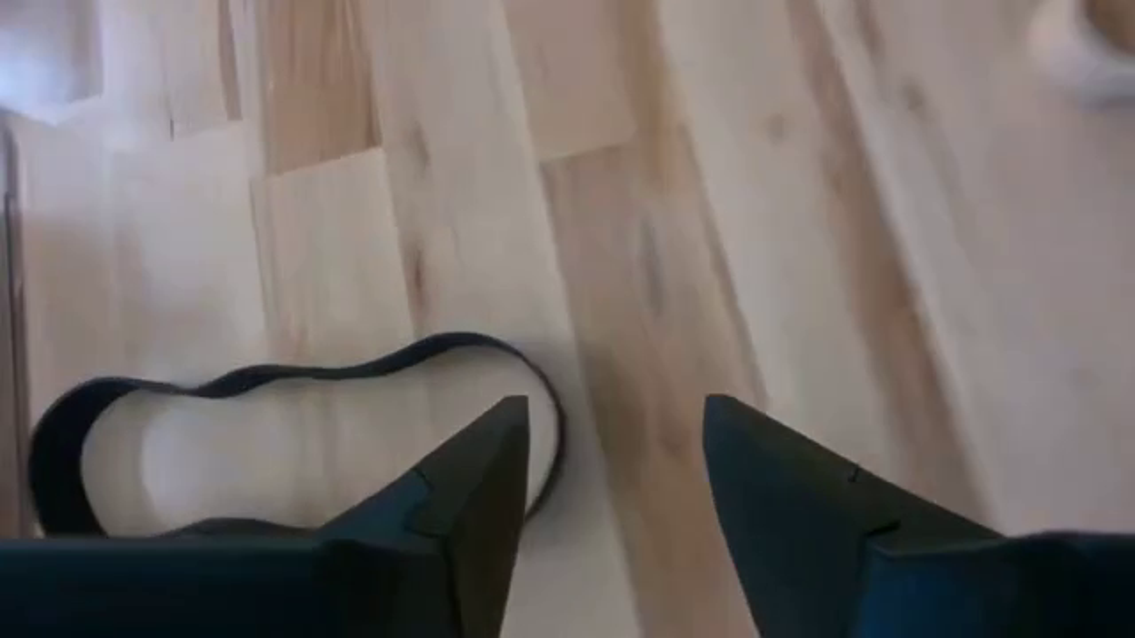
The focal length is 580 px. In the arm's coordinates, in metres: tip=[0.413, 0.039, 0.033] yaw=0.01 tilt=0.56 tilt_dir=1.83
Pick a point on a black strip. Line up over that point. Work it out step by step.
Black strip: at (68, 419)
Where the gripper would land: (635, 426)
Error right in the image ≈ -0.162 m
Error up in the image ≈ 0.002 m
Image right, in the arm's axes = (cos(yaw), sin(yaw)) = (cos(0.01), sin(0.01)) = (1.000, 0.010)
Image up, in the arm's axes = (-sin(yaw), cos(yaw)) = (-0.010, 1.000)
Move = error right · image right + error up · image up = -0.162 · (1.000, 0.010) + 0.002 · (-0.010, 1.000) = (-0.162, 0.000) m
Target = tip + move = (0.413, 0.039) + (-0.162, 0.000) = (0.251, 0.039) m
Length of the move = √((-0.162)² + 0.000²) = 0.162 m
Lined up to begin with (within 0.02 m)? 0.162 ≥ 0.02, so no
